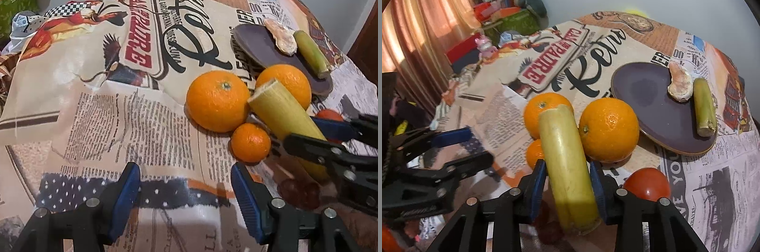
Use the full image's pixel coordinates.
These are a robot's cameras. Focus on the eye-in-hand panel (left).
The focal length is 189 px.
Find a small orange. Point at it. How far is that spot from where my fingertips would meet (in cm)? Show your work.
Where the fingertips would meet: pixel (186, 166), depth ~ 13.1 cm
Small orange: pixel (250, 142), depth ~ 15.4 cm
Forward = object depth - fingertip depth = 15.4 - 13.1 = 2.3 cm
Right of the fingertips ~ 5.5 cm
Down from the fingertips ~ -1.3 cm
Distance = sqrt(forward**2 + right**2 + down**2) = sqrt(2.3**2 + 5.5**2 + (-1.3)**2) = 6.1 cm
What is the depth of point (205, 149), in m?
0.170
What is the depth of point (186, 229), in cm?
11.3
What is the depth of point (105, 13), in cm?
25.5
